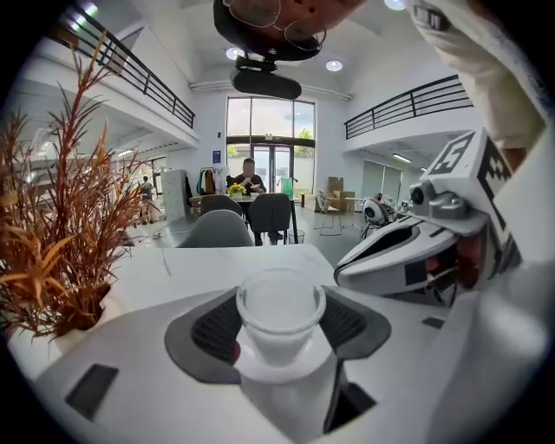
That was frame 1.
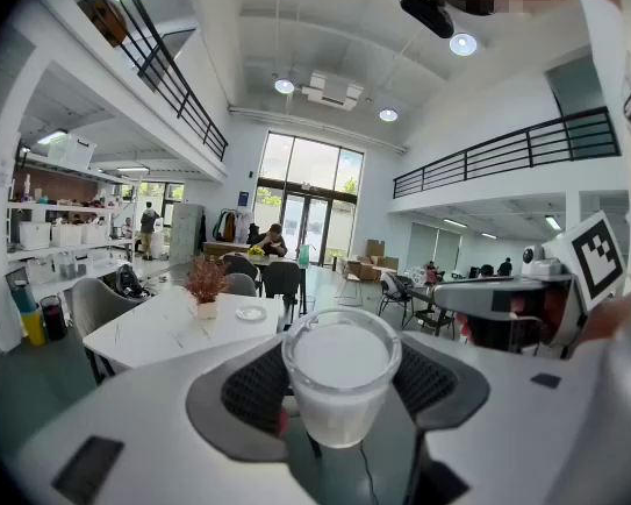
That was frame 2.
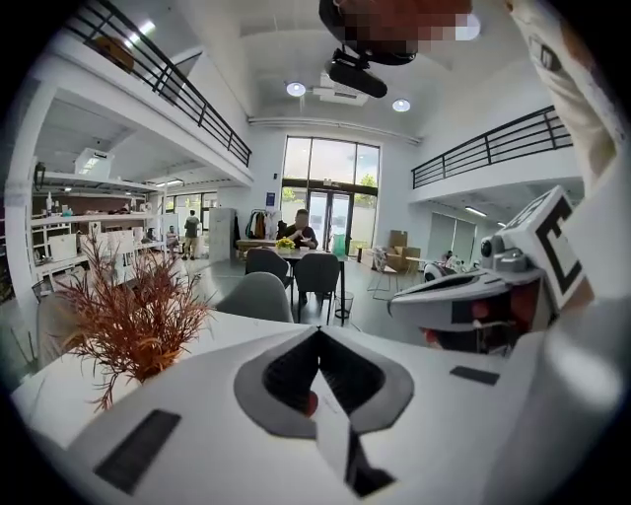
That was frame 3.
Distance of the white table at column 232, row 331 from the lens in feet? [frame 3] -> 1.2
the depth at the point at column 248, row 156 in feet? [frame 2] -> 16.8
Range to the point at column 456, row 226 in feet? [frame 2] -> 20.7
